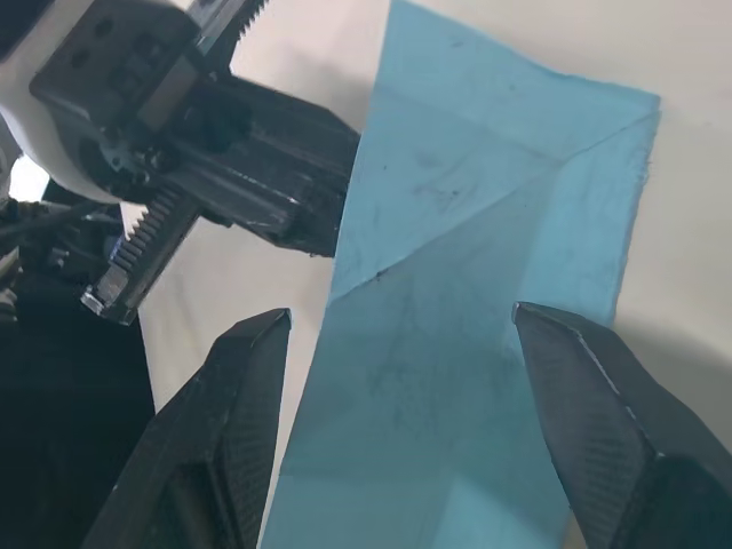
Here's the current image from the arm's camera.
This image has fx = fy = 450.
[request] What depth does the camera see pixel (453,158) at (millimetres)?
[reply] About 108 millimetres
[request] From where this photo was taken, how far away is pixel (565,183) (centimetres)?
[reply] About 10.7 centimetres
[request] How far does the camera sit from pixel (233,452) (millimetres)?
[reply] About 63 millimetres
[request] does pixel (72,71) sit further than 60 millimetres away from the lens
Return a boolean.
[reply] True
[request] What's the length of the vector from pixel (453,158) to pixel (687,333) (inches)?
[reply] About 2.4 inches
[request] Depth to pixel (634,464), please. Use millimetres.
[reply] About 59 millimetres
